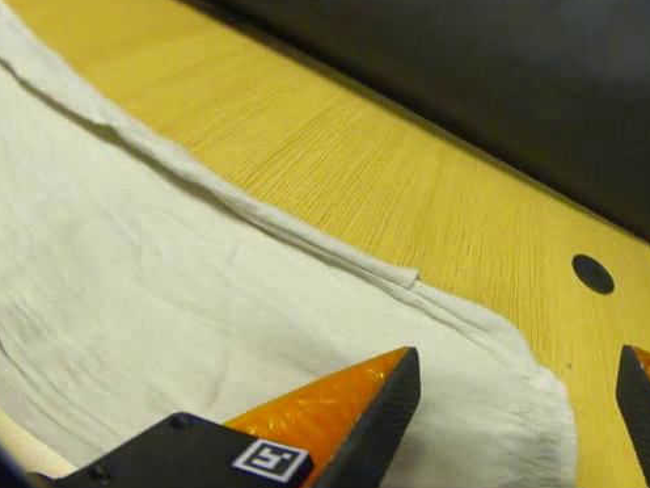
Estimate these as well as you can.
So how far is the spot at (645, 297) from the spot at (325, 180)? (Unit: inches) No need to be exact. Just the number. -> 15
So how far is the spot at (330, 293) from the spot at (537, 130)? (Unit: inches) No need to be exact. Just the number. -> 13
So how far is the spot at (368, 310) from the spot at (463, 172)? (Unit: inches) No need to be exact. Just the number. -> 10
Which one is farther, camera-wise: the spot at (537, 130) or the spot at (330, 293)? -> spot at (537, 130)
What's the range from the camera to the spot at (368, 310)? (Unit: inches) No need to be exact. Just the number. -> 10
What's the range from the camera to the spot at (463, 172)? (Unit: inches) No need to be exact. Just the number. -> 17
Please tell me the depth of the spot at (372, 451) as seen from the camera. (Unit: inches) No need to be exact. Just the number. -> 4
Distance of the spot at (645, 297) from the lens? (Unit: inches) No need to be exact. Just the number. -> 14
